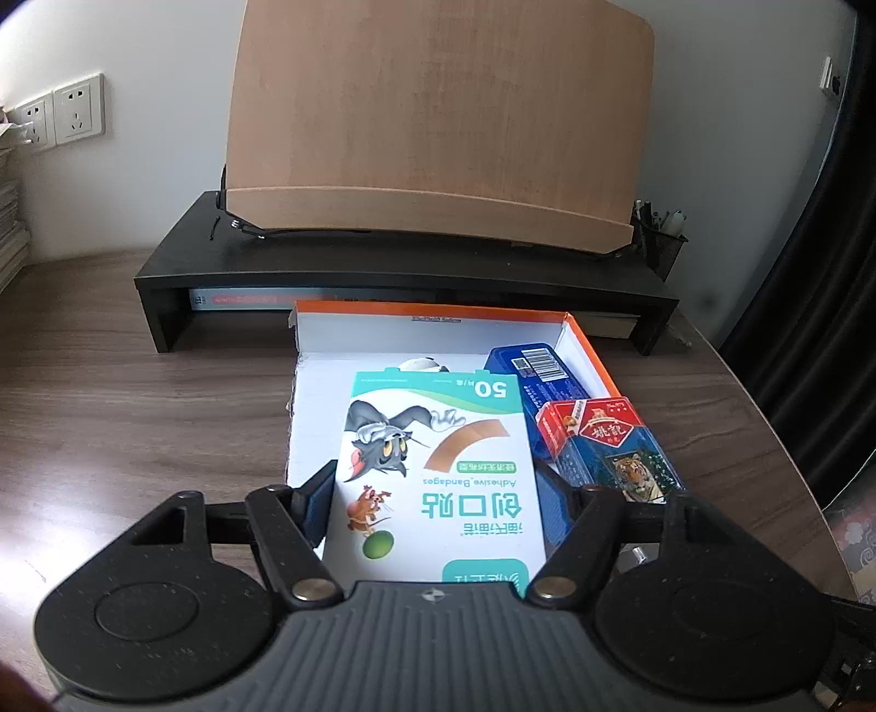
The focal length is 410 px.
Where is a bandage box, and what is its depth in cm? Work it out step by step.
Location: (436, 498)
Opposite edges: (336, 476), (535, 484)
Apparent size = √((535 − 336)² + (484 − 476)²) = 199 px
Real size ≈ 6.6 cm
Depth = focal length × real size / apparent size = 410 × 6.6 / 199 = 13.6 cm
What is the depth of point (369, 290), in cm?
30.6
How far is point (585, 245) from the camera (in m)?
0.362
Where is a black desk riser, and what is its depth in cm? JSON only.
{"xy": [470, 270], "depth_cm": 31.2}
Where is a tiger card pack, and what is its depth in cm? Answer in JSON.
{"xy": [597, 441], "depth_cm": 20.0}
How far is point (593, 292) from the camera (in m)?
0.334
